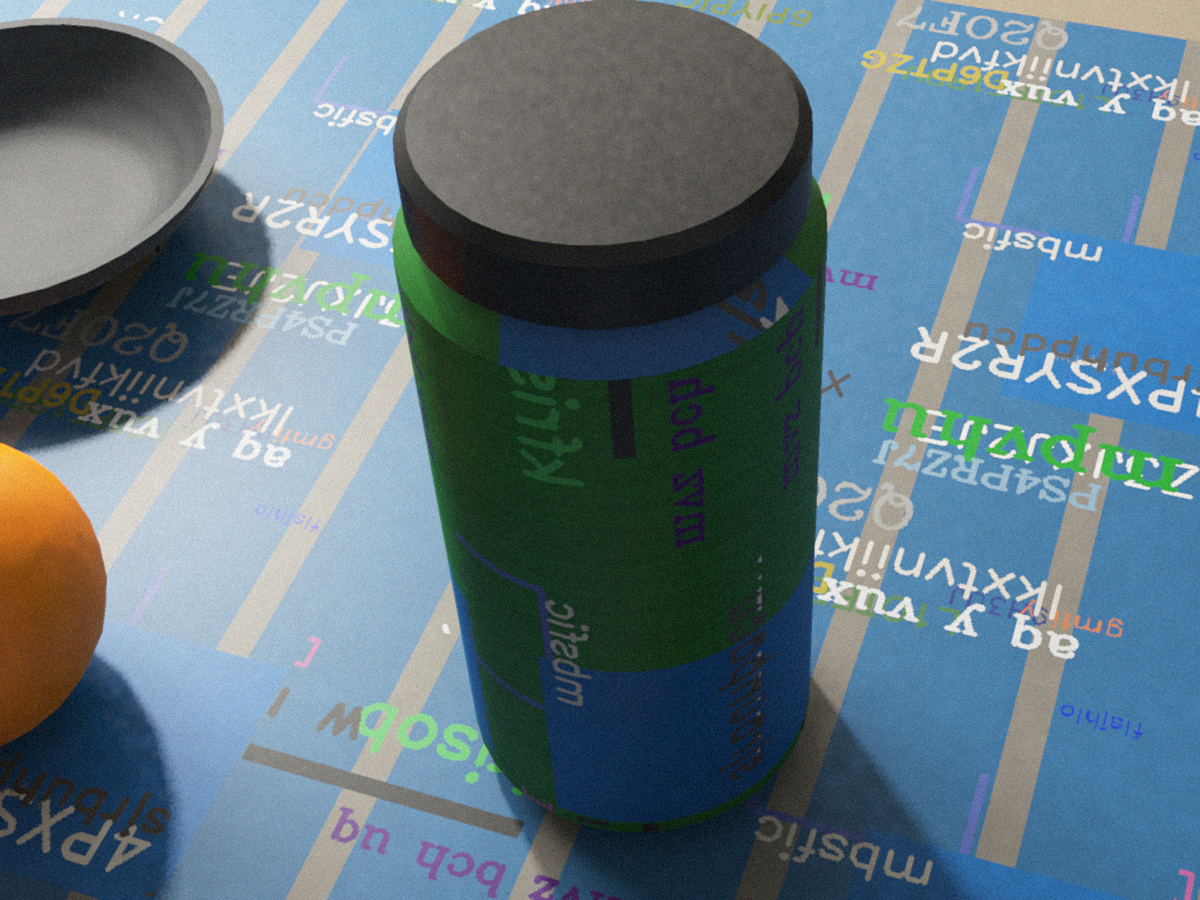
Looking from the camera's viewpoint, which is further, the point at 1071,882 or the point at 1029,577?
the point at 1029,577

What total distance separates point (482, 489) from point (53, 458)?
169 mm

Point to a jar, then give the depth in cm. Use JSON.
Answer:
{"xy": [621, 397], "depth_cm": 26.0}

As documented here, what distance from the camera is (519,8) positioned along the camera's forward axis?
1.721 ft

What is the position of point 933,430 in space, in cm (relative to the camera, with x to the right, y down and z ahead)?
(7.1, -0.4, 41.1)

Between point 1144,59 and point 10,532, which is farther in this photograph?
point 1144,59

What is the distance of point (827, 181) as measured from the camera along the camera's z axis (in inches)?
18.44

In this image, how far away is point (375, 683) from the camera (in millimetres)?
375

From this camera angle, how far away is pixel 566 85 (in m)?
0.269

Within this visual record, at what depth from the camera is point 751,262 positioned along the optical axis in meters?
0.255

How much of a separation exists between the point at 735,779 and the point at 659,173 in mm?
127

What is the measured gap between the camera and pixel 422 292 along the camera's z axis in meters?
0.269

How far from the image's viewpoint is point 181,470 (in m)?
0.416

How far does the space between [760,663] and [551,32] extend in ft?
0.358

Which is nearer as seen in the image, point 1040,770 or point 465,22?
point 1040,770

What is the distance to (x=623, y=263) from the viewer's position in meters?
0.246

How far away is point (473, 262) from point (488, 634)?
0.084 m

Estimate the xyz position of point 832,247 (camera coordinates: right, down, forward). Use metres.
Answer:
(0.055, -0.048, 0.452)
